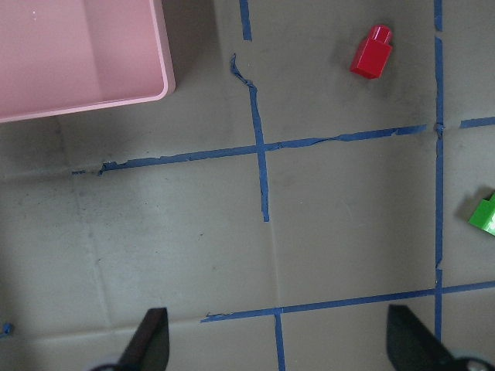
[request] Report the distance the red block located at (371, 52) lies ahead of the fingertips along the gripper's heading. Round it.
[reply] 0.28 m
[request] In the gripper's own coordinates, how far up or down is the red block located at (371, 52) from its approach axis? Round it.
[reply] up: 0.18 m
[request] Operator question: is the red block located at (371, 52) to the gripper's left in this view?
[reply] no
